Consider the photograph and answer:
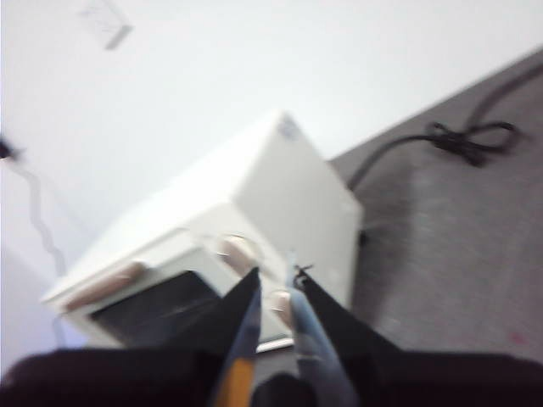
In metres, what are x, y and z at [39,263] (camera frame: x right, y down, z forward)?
(-0.833, 0.213, 1.341)

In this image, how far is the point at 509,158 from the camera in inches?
18.29

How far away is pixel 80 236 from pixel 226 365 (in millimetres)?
1300

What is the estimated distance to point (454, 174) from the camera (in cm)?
51.1

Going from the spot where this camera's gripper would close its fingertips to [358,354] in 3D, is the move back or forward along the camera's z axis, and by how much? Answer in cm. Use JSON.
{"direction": "back", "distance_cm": 6.2}

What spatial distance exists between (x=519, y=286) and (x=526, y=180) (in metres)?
0.148

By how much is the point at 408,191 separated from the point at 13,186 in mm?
1154

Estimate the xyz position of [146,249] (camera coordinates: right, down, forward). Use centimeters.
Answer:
(-13.3, 4.8, 38.5)

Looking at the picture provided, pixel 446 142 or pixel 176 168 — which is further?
pixel 176 168

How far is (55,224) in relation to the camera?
1212 millimetres

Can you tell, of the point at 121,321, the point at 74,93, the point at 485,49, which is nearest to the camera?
the point at 121,321

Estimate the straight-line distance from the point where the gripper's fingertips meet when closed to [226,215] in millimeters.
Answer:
203

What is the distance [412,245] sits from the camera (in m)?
0.451

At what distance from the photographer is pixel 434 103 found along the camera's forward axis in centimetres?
71.8

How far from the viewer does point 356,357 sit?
68mm

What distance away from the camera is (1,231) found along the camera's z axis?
1.293m

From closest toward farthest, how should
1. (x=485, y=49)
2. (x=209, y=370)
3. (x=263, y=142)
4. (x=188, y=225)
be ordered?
(x=209, y=370) < (x=188, y=225) < (x=263, y=142) < (x=485, y=49)

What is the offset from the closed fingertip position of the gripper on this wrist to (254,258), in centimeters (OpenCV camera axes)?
(-2.2, 2.5, 21.4)

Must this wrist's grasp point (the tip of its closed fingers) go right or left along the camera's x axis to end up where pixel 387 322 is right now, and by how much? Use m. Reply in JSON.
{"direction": "right", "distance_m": 0.109}

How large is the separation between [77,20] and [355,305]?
2.644 feet

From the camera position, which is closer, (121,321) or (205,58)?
(121,321)

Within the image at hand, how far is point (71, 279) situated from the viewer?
1.598 feet

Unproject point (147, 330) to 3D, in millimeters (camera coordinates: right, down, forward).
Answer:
(-169, 165, 494)

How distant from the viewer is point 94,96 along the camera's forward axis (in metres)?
0.903

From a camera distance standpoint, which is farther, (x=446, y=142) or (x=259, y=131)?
(x=446, y=142)

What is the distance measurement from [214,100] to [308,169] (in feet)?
1.483

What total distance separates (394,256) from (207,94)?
1.819 ft
